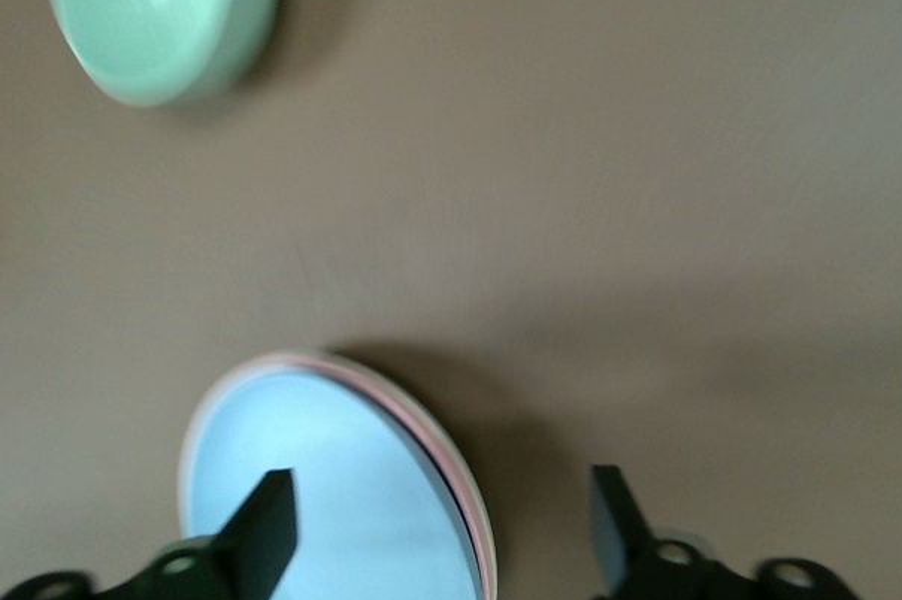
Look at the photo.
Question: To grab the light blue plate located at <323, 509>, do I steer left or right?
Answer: Left, no doubt.

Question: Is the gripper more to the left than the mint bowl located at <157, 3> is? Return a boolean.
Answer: False

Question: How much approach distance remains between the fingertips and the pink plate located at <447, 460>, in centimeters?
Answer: Roughly 9.2 cm ahead of the tips.

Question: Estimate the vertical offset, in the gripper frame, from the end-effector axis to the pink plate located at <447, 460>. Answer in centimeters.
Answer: You'd move 3.5 cm down.

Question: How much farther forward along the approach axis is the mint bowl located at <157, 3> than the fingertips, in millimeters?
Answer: About 195 mm along the axis.

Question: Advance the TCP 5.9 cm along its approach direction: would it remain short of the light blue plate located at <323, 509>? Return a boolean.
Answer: True

